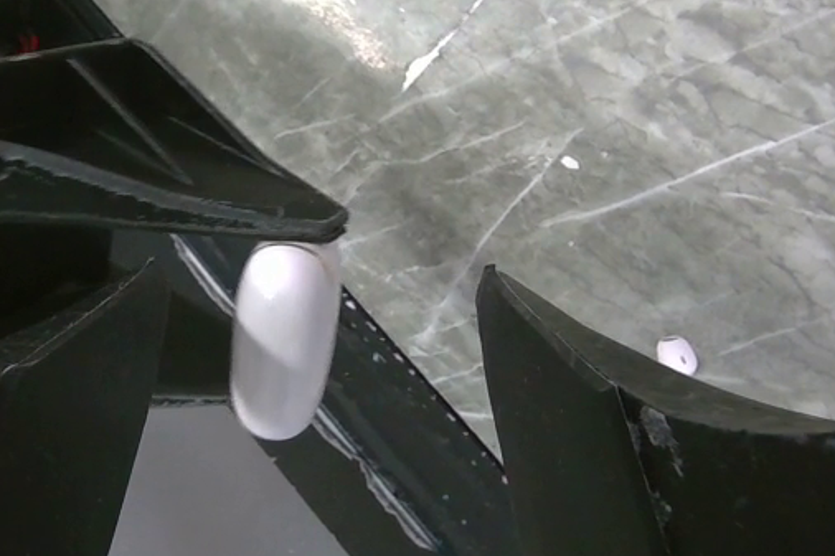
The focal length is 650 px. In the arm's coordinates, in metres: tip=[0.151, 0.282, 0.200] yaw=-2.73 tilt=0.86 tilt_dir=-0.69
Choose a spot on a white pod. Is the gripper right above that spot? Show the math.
White pod: pixel (287, 299)
Where the gripper would land: (318, 284)
Error right in the picture ≈ -0.006 m
Error up in the picture ≈ -0.003 m
Picture right, in the arm's axes = (cos(yaw), sin(yaw)) = (cos(-2.73), sin(-2.73)) = (-0.916, -0.400)
Picture up, in the arm's axes = (-sin(yaw), cos(yaw)) = (0.400, -0.916)
Move = error right · picture right + error up · picture up = -0.006 · (-0.916, -0.400) + (-0.003) · (0.400, -0.916) = (0.004, 0.005) m
New position = tip + move = (0.151, 0.282) + (0.004, 0.005) = (0.155, 0.287) m
Distance to move = √(0.004² + 0.005²) = 0.006 m
Lined up (within 0.02 m)? 0.006 < 0.02, so yes
